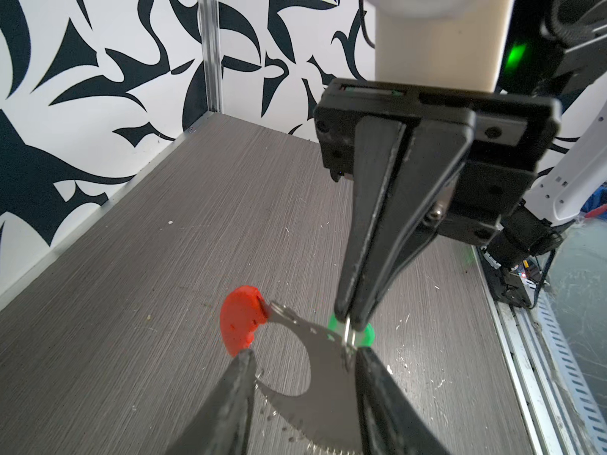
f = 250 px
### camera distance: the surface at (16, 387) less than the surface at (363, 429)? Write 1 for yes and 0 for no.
0

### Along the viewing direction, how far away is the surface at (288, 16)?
The depth is 588 mm.

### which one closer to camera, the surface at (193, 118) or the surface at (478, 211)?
The surface at (478, 211) is nearer the lens.

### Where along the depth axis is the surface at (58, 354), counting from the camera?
I'd estimate 309 mm.

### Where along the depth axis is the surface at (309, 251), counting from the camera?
Roughly 475 mm.

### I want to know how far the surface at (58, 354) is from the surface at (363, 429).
Around 394 mm, point to point.

